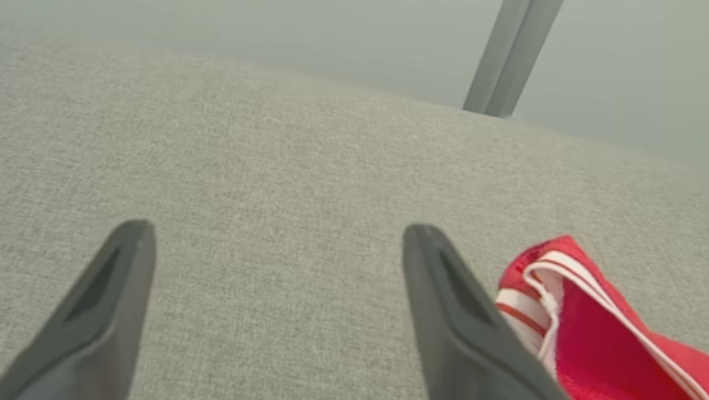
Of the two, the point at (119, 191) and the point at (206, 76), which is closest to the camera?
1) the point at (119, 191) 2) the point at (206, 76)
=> 1
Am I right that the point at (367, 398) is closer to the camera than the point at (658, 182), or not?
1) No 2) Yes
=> 2
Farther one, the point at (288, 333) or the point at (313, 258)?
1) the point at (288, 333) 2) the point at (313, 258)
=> 2
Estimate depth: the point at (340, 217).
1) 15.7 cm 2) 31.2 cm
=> 2
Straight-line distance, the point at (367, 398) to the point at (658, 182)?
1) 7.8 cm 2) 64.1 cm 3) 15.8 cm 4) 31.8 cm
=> 4
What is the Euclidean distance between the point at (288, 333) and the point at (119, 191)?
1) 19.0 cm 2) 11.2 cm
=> 2
